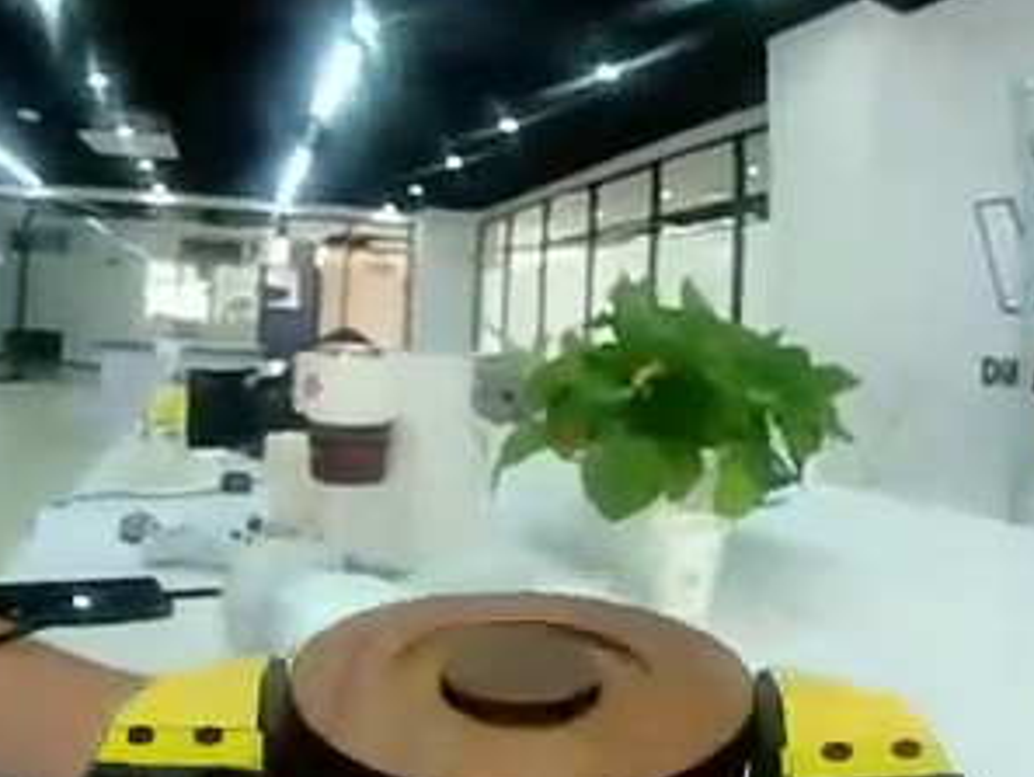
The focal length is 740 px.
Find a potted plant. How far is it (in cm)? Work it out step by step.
Position in the image: (684, 409)
Edge pixels: (562, 340), (763, 501)
Span in pixels = √((763 - 562)² + (501 - 340)²) = 258 px
True span ≈ 26.9 cm
Depth = focal length × true span / span in pixels = 740 × 26.9 / 258 = 77.2 cm
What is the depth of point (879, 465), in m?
2.950
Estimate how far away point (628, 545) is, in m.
0.681
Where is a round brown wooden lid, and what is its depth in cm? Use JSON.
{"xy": [506, 757], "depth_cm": 8.1}
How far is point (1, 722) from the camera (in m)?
0.237
